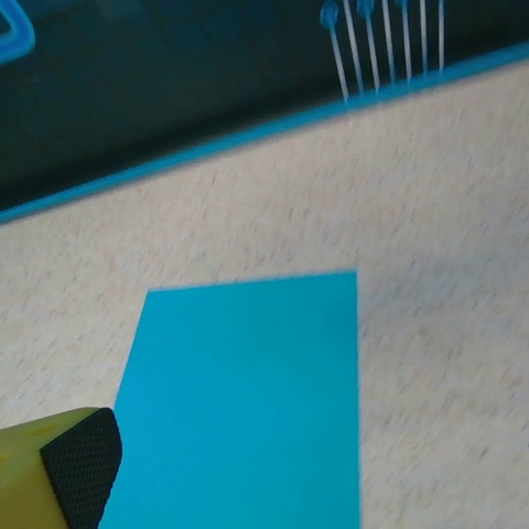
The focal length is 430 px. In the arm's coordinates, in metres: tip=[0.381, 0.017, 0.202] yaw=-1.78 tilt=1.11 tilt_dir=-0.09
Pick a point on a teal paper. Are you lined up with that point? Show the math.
Teal paper: pixel (237, 408)
Spot straight below the gripper: (400, 524)
Offset right in the image ≈ -0.107 m
Offset up in the image ≈ 0.074 m
Image right, in the arm's axes = (cos(yaw), sin(yaw)) = (cos(-1.78), sin(-1.78)) = (-0.208, -0.978)
Image up, in the arm's axes = (-sin(yaw), cos(yaw)) = (0.978, -0.208)
Move = offset right × image right + offset up × image up = -0.107 × (-0.208, -0.978) + 0.074 × (0.978, -0.208) = (0.095, 0.089) m
New position = tip + move = (0.381, 0.017) + (0.095, 0.089) = (0.476, 0.106) m
Length of the move = √(0.095² + 0.089²) = 0.130 m
Lined up (within 0.02 m)? 0.130 ≥ 0.02, so no
